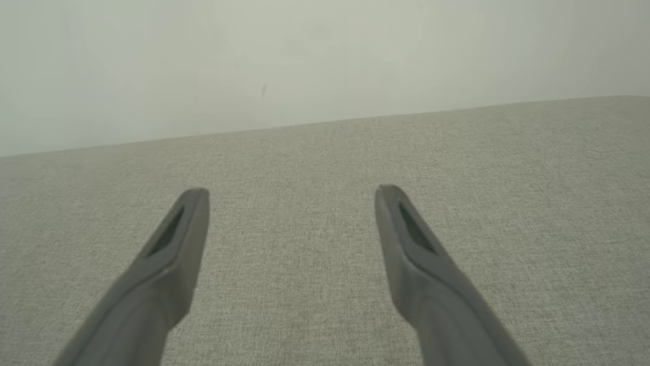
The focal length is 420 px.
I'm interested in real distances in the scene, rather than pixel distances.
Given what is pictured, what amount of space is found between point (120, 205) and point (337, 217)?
0.183m

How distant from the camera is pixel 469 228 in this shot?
267mm

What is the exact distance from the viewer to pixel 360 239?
0.266 metres

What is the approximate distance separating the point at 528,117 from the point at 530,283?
0.243 metres

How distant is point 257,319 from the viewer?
222 mm

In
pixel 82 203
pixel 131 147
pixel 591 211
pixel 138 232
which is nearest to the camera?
pixel 591 211

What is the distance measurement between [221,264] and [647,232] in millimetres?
260

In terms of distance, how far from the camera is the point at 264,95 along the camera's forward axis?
24.25 inches

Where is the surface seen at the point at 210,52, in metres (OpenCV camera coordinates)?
(-0.164, -0.187, 0.588)

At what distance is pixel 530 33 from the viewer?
1.841 ft

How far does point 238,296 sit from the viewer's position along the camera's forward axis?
236 mm

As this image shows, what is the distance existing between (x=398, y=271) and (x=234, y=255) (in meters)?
0.192

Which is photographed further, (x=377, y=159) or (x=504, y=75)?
(x=504, y=75)

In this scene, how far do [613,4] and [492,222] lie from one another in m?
0.455

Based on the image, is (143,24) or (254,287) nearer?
(254,287)

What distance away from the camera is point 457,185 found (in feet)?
1.018

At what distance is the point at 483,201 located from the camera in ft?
0.954

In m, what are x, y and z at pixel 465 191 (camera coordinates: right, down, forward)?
(0.101, 0.006, 0.304)

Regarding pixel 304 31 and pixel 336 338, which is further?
pixel 304 31

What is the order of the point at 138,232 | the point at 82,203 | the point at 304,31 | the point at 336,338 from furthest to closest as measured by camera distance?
the point at 304,31, the point at 82,203, the point at 138,232, the point at 336,338

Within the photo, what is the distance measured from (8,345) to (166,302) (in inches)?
8.64

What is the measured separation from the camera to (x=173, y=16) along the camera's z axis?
22.32 inches

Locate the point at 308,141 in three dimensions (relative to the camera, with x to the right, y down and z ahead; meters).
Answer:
(-0.016, -0.041, 0.409)
